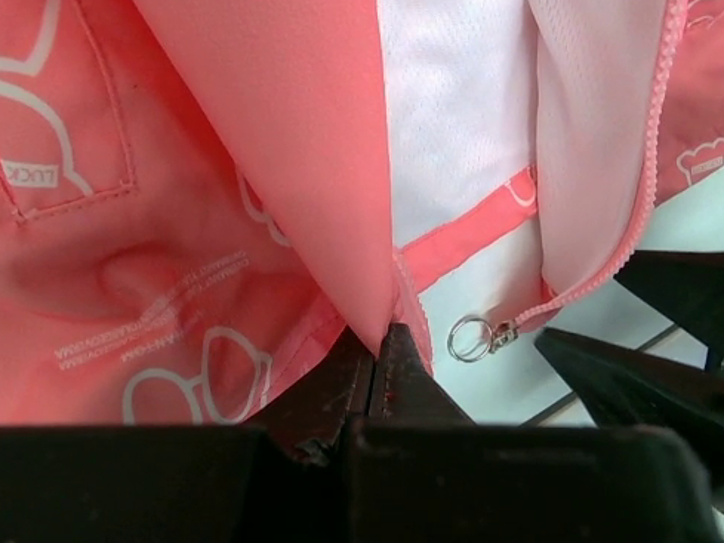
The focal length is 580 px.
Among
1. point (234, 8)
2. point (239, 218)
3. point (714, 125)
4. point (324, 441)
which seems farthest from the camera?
point (714, 125)

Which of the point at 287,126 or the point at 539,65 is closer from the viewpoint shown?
the point at 287,126

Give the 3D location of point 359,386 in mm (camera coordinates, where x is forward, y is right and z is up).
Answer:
(99, 0, -20)

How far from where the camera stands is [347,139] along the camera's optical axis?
121mm

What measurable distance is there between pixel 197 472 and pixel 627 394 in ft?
0.671

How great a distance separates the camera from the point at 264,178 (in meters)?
0.125

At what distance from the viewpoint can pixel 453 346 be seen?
9.68 inches

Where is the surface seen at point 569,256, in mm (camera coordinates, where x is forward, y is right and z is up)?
(230, 84, 6)

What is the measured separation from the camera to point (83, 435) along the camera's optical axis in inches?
1.39

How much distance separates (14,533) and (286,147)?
0.097 meters

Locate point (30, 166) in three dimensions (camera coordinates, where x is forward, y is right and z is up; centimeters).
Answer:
(12.4, -6.8, 2.2)

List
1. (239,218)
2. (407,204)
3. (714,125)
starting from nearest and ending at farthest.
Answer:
(239,218), (407,204), (714,125)

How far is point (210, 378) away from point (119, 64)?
83 millimetres

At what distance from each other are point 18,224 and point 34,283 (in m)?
0.015

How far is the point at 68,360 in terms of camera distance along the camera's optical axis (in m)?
0.141

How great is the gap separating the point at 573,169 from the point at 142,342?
6.21 inches

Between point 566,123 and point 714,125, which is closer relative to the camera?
point 566,123

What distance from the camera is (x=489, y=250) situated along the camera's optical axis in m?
0.234

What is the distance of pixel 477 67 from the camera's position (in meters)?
0.195

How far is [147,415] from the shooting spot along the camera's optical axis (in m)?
0.155

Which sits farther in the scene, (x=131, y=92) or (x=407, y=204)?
(x=407, y=204)

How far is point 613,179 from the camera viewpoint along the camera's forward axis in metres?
0.196

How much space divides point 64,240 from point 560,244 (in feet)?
0.578
